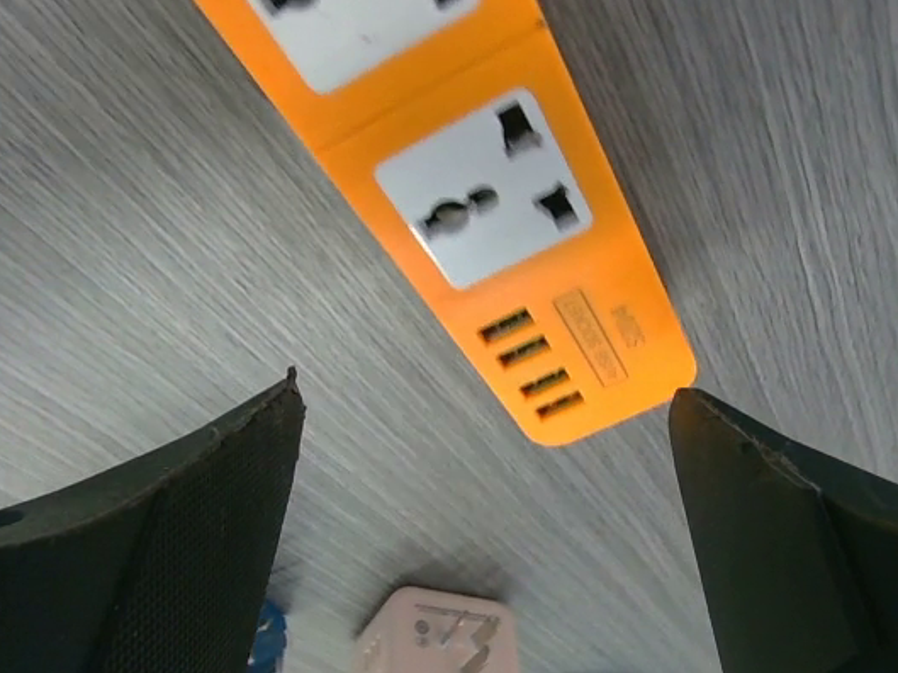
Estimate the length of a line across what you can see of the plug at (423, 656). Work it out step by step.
Real size ≈ 6.9 cm
Opposite edges: (353, 656), (516, 656)
Size in pixels = 516 - 353 = 163 px
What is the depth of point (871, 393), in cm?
23.0
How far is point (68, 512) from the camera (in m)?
0.081
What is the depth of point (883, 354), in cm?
21.9
